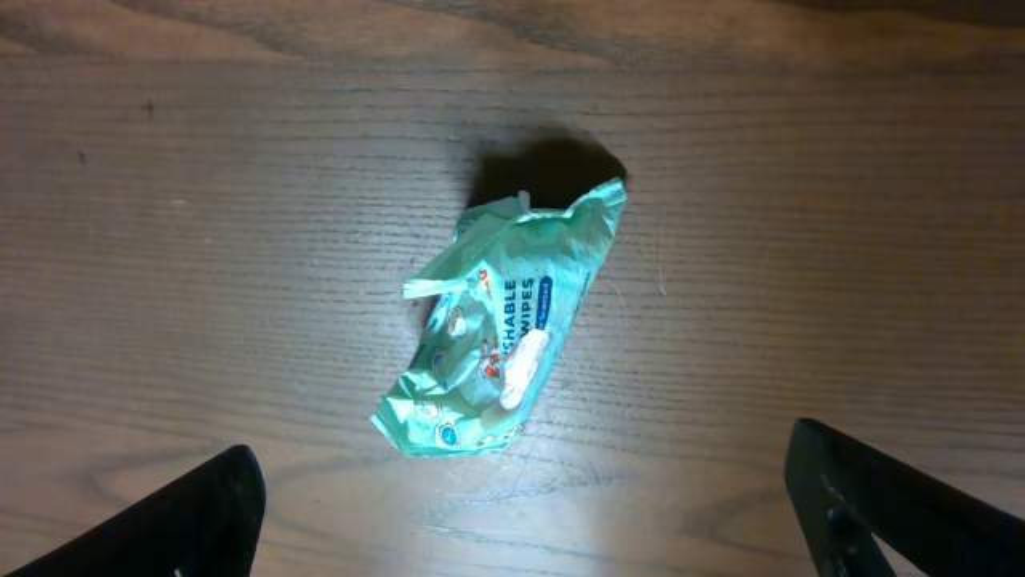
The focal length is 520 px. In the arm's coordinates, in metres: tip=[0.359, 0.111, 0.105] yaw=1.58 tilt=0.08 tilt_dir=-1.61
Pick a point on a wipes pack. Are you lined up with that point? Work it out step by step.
Wipes pack: at (505, 327)
Where the gripper would land: (527, 306)
Offset right in the picture ≈ -0.006 m
Offset up in the picture ≈ -0.007 m
Picture right, in the arm's axes = (cos(yaw), sin(yaw)) = (cos(1.58), sin(1.58)) = (-0.009, 1.000)
Picture up, in the arm's axes = (-sin(yaw), cos(yaw)) = (-1.000, -0.009)
Move = offset right × picture right + offset up × picture up = -0.006 × (-0.009, 1.000) + (-0.007) × (-1.000, -0.009) = (0.007, -0.006) m
New position = tip + move = (0.359, 0.111) + (0.007, -0.006) = (0.366, 0.105) m
Distance to move = √(0.007² + (-0.006)²) = 0.009 m
Lined up (within 0.02 m)? 0.009 < 0.02, so yes
